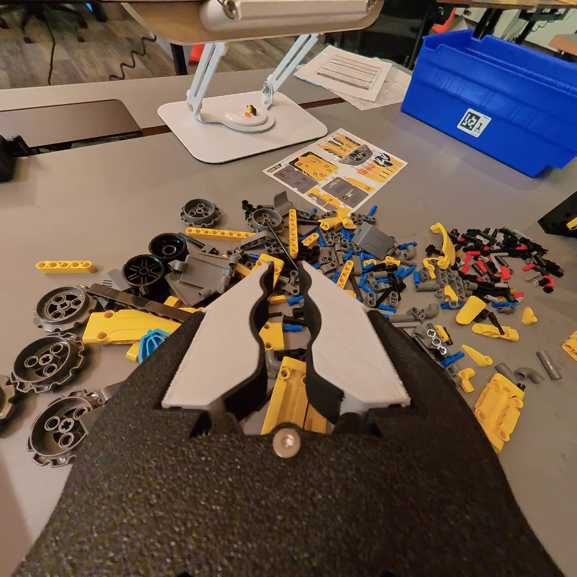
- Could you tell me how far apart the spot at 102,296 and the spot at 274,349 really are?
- 13.0 cm
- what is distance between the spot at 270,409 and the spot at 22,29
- 380.0 cm
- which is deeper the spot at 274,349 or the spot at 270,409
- The spot at 274,349
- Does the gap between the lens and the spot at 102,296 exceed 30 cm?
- No
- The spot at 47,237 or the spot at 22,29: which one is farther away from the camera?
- The spot at 22,29
